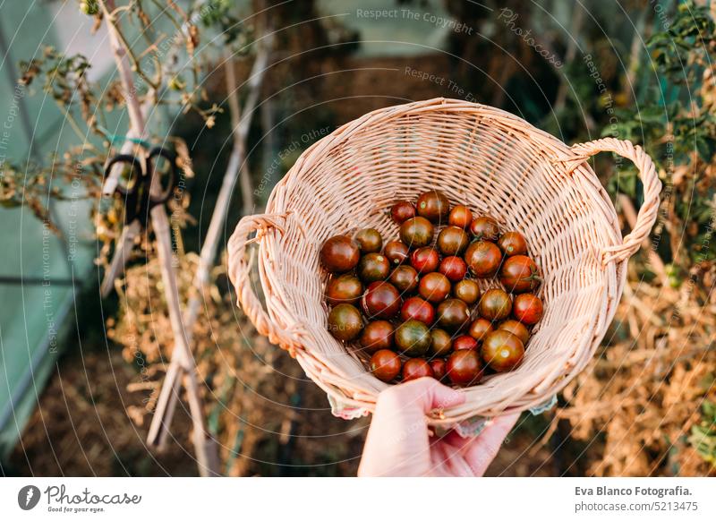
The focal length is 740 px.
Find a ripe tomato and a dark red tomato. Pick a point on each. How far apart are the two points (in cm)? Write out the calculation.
Ripe tomato: at (519, 274), depth ≈ 65.5 cm
Dark red tomato: at (502, 351), depth ≈ 60.8 cm
Offset across the image ≈ 6.7 cm
Depth offset = 65.5 − 60.8 = 4.7 cm
Distance = √(offset across the image² + depth offset²) = √(6.7² + 4.7²) = 8.2 cm
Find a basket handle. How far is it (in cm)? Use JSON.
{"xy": [245, 271], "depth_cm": 52.5}
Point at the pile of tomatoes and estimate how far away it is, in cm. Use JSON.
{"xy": [433, 294], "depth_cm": 66.7}
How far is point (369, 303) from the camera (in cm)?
66.3
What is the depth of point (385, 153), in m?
0.702
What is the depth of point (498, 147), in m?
0.682
